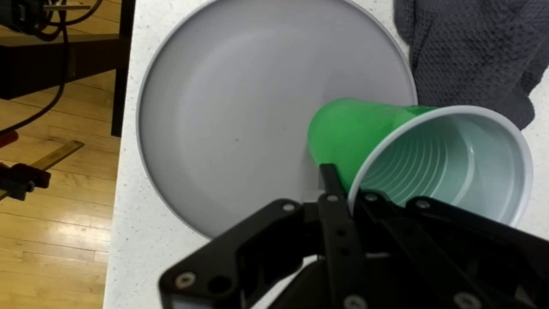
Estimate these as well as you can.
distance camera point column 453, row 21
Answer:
About 23.8 cm.
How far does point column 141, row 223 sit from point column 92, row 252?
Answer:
About 125.3 cm.
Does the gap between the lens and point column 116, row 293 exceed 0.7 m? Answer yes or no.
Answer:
No.
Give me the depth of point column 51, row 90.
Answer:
About 108.9 cm.
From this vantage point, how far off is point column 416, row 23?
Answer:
About 27.4 cm.
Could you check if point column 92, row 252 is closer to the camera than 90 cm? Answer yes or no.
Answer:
No.
